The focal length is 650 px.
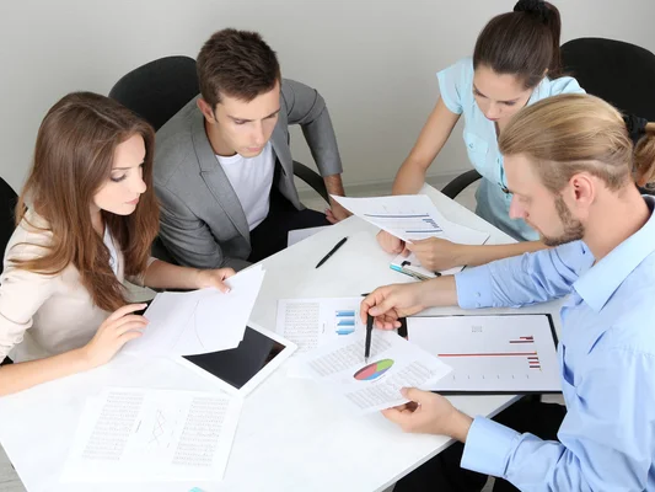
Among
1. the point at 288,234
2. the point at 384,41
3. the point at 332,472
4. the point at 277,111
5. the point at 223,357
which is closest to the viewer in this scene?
the point at 332,472

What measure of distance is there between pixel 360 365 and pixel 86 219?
655mm

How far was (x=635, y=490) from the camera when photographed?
42.6 inches

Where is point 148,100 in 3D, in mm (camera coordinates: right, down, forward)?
(-554, -450, 2004)

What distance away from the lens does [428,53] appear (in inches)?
111

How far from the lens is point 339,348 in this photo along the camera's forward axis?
56.0 inches

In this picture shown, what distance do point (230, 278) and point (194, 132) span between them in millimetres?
498

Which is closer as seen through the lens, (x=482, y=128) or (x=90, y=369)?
(x=90, y=369)

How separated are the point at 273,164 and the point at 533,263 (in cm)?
93

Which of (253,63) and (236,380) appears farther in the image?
(253,63)

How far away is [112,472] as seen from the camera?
1184mm

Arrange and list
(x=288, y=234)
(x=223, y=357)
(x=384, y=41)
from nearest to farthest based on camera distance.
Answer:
(x=223, y=357) < (x=288, y=234) < (x=384, y=41)

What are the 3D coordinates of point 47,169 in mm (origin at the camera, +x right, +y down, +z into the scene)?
(-574, -157, 1325)

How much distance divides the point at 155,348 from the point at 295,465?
0.42 meters

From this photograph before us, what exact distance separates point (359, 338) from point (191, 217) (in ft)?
2.24

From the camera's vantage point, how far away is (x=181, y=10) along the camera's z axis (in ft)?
8.09

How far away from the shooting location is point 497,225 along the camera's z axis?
2.13m

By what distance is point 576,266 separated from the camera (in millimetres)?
1466

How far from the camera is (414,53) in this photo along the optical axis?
2.81m

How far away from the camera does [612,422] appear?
3.42 feet

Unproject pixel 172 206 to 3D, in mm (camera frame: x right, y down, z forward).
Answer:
(-438, -113, 1835)

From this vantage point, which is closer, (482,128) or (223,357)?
(223,357)

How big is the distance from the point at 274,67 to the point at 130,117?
0.45 metres
